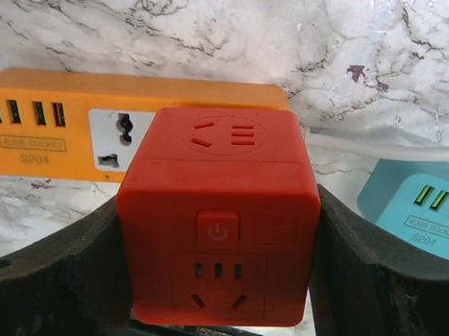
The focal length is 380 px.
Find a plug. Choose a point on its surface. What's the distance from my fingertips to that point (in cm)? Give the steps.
Where the fingertips would meet: pixel (229, 194), depth ~ 14.9 cm
Plug: pixel (218, 202), depth ~ 10.7 cm
Ahead = object depth - fingertip depth = 10.7 - 14.9 = -4.2 cm
Right of the fingertips ~ -0.1 cm
Down from the fingertips ~ -0.3 cm
Total distance = sqrt(ahead**2 + right**2 + down**2) = sqrt((-4.2)**2 + (-0.1)**2 + (-0.3)**2) = 4.2 cm
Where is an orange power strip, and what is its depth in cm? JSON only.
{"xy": [39, 123], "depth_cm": 18.3}
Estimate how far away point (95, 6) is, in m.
0.188
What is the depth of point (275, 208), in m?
0.108
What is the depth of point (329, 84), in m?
0.202
